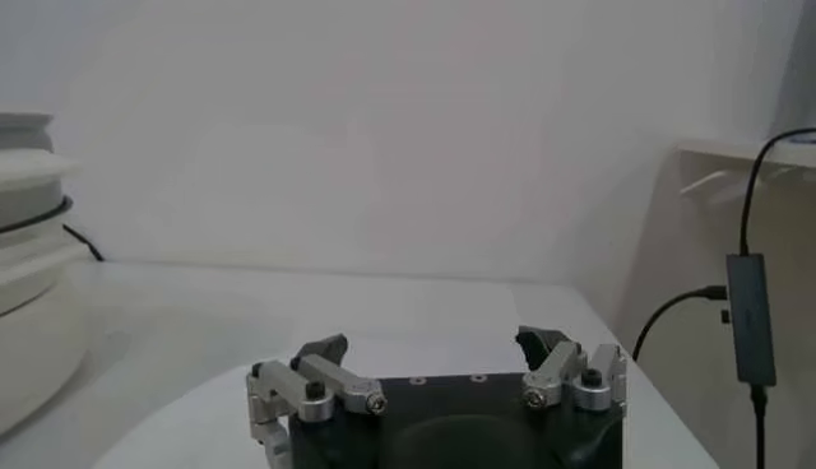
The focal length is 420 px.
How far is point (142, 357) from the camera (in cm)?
40.5
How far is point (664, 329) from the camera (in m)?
0.61
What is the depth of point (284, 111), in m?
0.57
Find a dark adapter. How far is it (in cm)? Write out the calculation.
Location: (746, 265)
Edge pixels: (743, 255), (758, 385)
Size in the image = sqrt((758 - 743)^2 + (385 - 255)^2) = 131 px
Actual size: about 12.2 cm
Depth = focal length * actual size / size in the image = 420 * 12.2 / 131 = 39.1 cm
